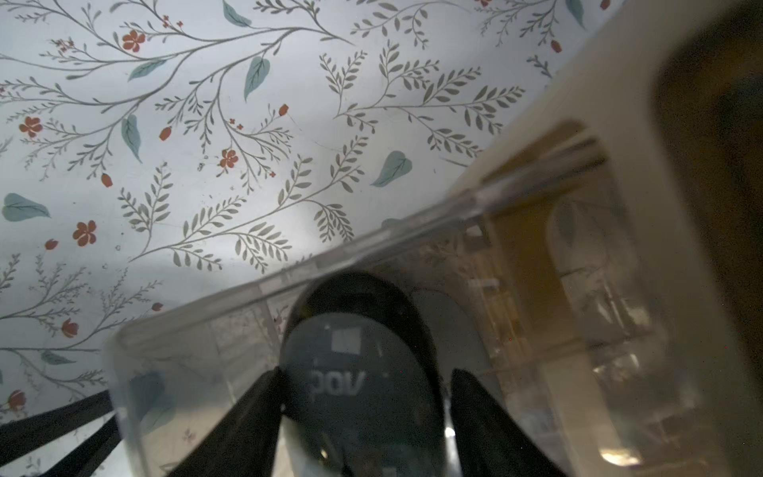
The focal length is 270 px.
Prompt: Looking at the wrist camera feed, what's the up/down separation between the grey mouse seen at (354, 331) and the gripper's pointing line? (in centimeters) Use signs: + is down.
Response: -2.5

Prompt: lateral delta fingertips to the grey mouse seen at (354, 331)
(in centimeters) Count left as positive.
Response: 0.6

